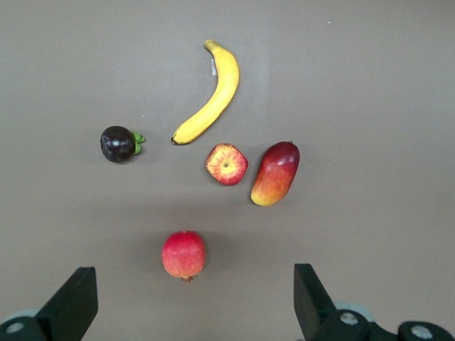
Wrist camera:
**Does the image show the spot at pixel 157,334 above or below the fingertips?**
Below

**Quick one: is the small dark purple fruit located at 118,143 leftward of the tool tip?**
Yes

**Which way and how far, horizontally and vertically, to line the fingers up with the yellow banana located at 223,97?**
Right 1.7cm; up 11.0cm

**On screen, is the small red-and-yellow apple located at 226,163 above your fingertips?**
Yes

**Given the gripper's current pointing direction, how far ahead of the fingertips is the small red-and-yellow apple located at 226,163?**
Roughly 39.0cm

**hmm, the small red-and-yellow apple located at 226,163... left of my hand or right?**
Right

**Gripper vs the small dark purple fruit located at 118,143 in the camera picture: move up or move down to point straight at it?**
Up

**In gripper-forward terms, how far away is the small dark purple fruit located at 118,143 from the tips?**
Roughly 39.6cm

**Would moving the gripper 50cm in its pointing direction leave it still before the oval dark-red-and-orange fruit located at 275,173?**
No

